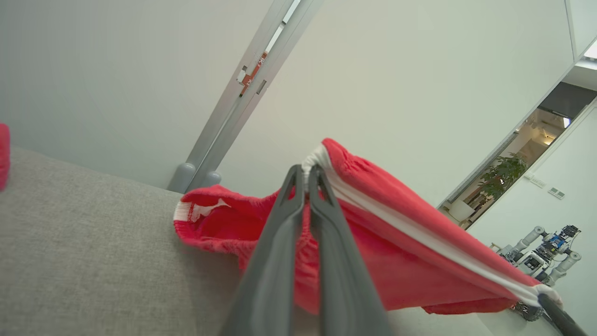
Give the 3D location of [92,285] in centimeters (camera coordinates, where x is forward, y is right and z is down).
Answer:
(14.6, -13.8, 8.4)

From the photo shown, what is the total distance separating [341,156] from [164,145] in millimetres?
515

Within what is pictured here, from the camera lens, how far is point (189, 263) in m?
0.20

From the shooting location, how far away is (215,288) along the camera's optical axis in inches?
7.78

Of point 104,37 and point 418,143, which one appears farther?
point 418,143

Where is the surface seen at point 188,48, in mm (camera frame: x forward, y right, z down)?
(433, -211, -216)

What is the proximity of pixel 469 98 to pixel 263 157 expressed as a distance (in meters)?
0.69

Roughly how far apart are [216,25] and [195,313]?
461mm

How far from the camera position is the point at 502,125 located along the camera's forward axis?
33.62 inches

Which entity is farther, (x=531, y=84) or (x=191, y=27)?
(x=531, y=84)

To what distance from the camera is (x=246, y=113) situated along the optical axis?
53.2cm

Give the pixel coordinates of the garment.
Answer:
(372, 242)

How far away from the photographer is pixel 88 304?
0.14 metres

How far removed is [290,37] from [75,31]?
38.3 cm

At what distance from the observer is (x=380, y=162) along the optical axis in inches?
29.12

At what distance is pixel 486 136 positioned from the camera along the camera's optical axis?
0.86 m

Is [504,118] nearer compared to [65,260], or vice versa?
[65,260]

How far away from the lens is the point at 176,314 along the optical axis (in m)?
0.16
